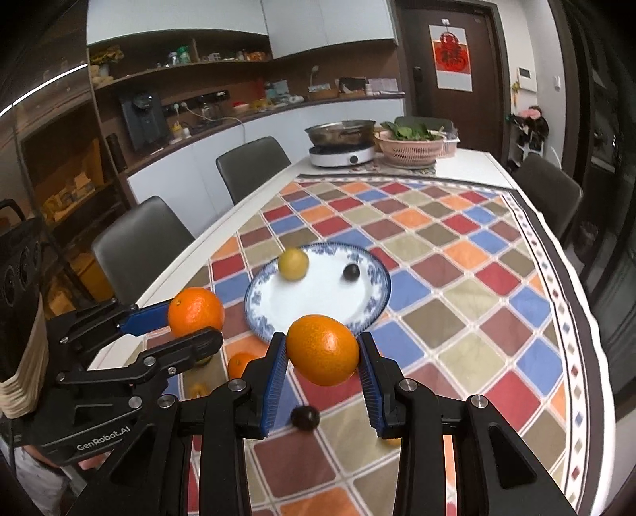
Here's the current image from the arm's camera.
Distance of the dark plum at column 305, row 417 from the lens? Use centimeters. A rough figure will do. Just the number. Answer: 21
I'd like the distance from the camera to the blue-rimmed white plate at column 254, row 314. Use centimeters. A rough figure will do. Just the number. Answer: 33
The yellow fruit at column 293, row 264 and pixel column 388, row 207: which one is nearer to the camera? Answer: yellow fruit at column 293, row 264
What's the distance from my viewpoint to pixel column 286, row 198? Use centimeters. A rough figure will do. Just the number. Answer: 66
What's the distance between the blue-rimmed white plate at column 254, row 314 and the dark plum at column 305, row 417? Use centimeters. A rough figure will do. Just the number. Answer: 17
